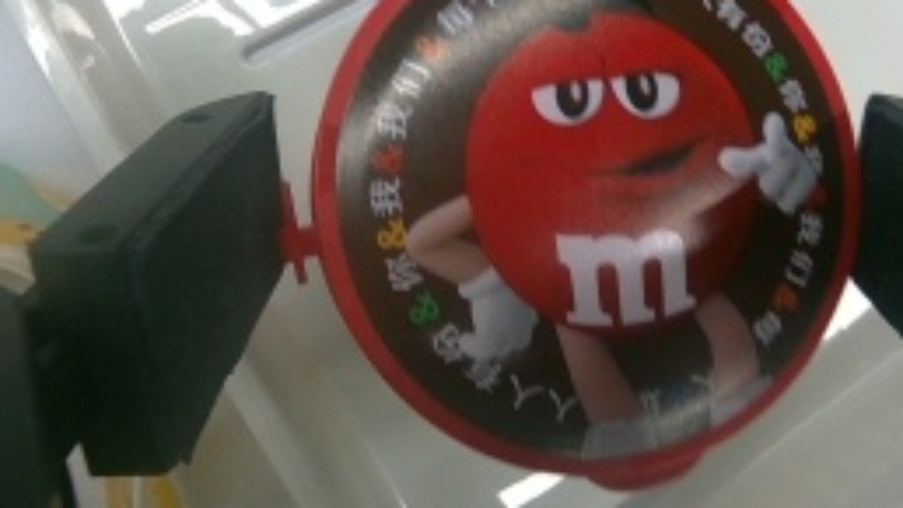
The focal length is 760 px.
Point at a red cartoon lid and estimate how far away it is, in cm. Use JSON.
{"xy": [589, 187], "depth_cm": 7.6}
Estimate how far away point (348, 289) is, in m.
0.074
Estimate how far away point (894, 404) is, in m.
0.163
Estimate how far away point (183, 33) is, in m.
0.150
